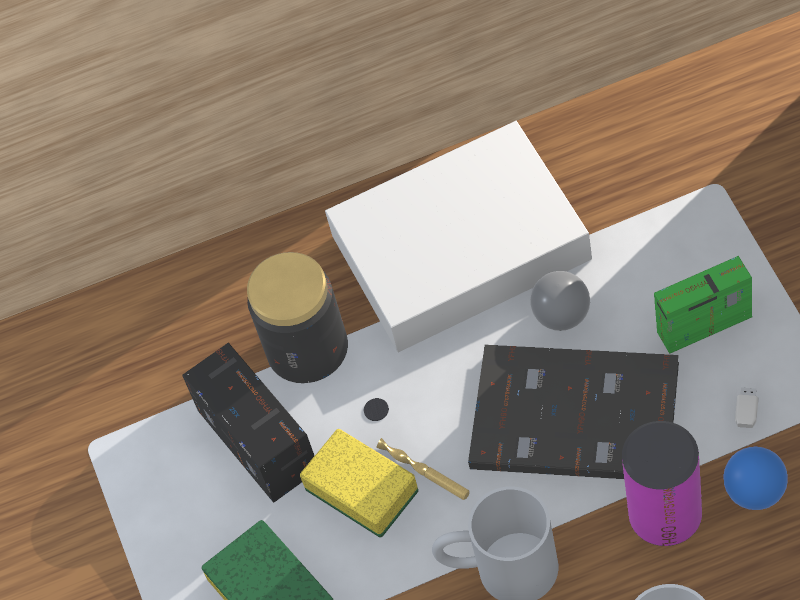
<question>What's the range from the camera to the ball @ (755,478)?</question>
<answer>2.01 metres.</answer>
<question>What's the range from the camera to the box @ (458,235)?</question>
<answer>2.19 metres.</answer>
<question>What's the range from the camera to the sponge @ (359,482)?</question>
<answer>2.08 metres.</answer>
<question>What's the range from the camera to the surface at (514,537)?</question>
<answer>2.06 metres.</answer>
<question>What's the range from the camera to the surface at (596,102)?</question>
<answer>2.31 metres.</answer>
<question>What's the range from the camera to the surface at (69,508)?</question>
<answer>2.15 metres.</answer>
